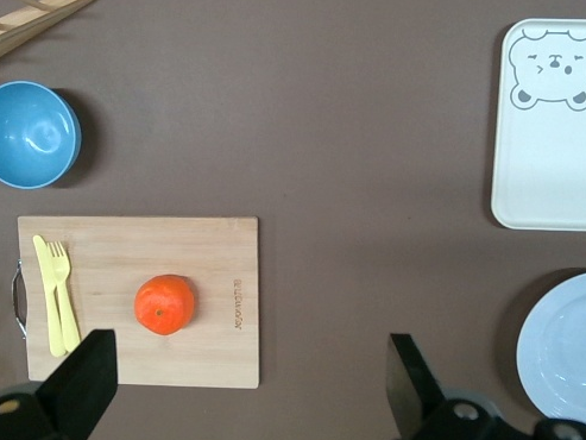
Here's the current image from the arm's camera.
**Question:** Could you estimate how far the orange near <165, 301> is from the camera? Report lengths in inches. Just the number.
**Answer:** 22.4

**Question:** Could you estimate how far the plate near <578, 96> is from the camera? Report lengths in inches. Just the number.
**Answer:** 22.7

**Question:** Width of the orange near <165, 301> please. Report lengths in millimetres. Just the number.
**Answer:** 74

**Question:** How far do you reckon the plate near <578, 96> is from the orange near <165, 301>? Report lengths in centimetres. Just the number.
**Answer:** 57.8

